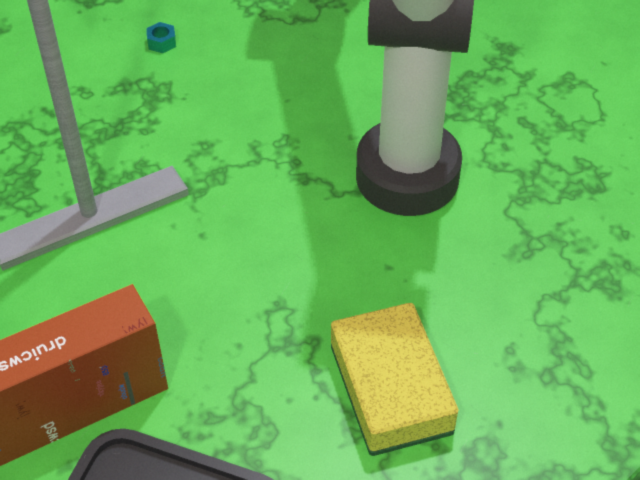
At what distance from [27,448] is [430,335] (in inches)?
11.79

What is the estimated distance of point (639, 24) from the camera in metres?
1.07

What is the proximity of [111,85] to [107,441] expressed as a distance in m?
0.37

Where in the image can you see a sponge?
(393, 379)

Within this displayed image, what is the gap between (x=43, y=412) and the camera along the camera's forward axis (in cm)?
75.6

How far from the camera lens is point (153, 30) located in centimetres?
104.8

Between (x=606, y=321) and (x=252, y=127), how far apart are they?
1.127 ft

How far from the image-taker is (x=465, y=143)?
0.97 meters

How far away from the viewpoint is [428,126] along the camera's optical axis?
2.833 feet

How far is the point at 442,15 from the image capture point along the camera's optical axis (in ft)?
2.53

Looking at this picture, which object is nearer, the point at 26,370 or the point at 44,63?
the point at 26,370

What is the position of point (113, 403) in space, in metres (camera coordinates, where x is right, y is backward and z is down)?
(-0.144, -0.791, 0.114)

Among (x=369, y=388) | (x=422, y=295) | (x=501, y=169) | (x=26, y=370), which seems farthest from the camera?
(x=501, y=169)

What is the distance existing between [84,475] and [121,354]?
8.7cm

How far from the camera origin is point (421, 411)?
76.4cm

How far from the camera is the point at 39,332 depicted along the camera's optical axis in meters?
0.74

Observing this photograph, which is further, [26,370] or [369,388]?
[369,388]

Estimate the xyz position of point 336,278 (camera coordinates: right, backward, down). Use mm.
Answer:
(13, -878, 30)
